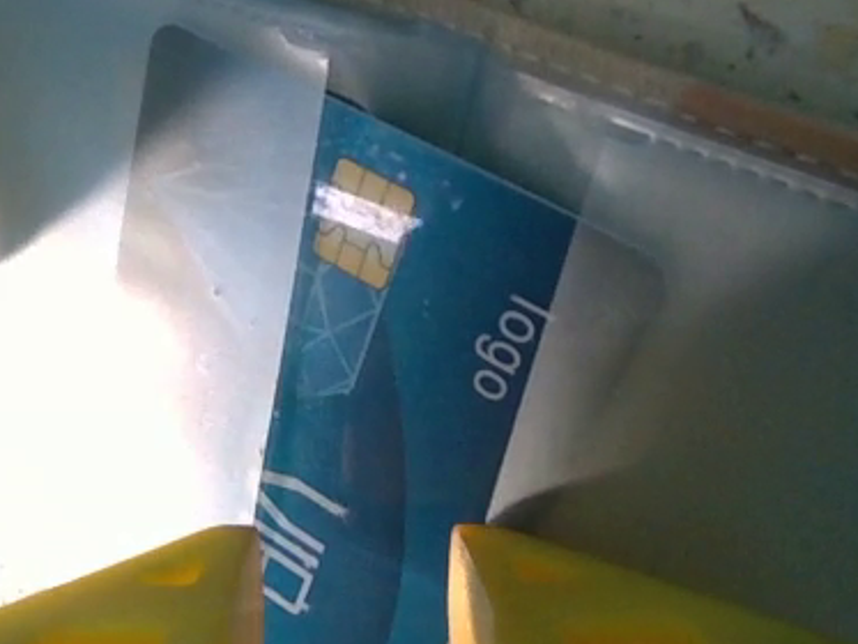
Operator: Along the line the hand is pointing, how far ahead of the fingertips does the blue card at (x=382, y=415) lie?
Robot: 7 mm.
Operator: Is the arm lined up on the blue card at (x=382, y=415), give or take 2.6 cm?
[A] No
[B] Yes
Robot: [B]
